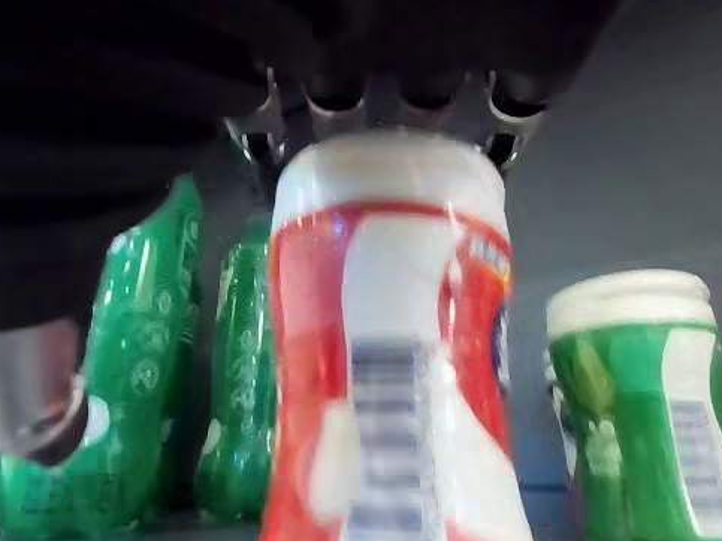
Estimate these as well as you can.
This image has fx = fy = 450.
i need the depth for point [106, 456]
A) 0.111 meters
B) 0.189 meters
B
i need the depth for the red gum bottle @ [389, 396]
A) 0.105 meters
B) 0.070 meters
B
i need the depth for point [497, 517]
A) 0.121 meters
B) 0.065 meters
B
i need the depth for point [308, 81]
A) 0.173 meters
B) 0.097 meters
B
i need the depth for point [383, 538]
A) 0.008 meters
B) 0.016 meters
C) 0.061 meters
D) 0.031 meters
C
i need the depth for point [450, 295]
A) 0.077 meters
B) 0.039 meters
A
